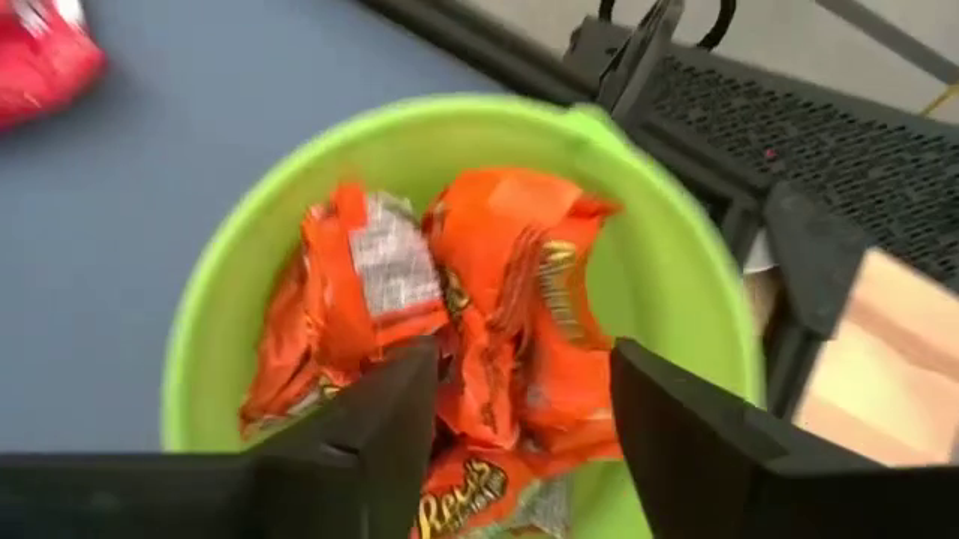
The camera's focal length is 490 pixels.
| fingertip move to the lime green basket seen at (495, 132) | Left: 8 mm, up: 45 mm, forward: 33 mm |
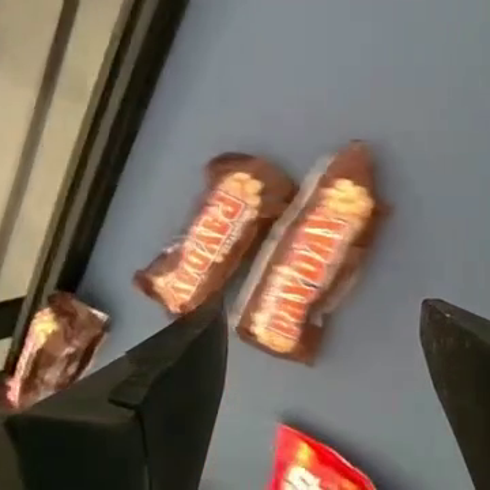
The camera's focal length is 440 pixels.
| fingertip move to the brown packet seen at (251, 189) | Left: 25 mm, up: 16 mm, forward: 85 mm |
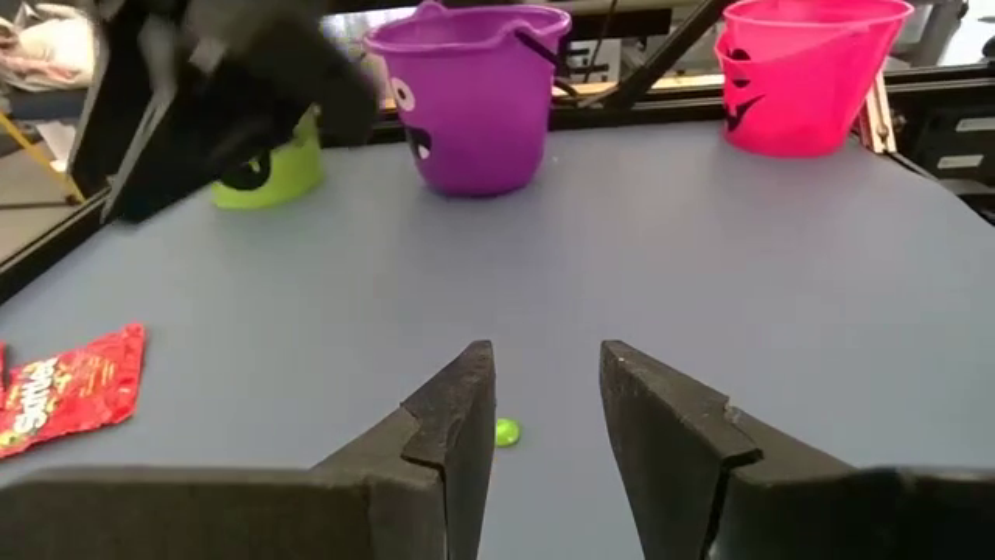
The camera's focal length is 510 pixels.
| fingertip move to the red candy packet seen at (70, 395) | Left: 251 mm, down: 98 mm, forward: 143 mm |
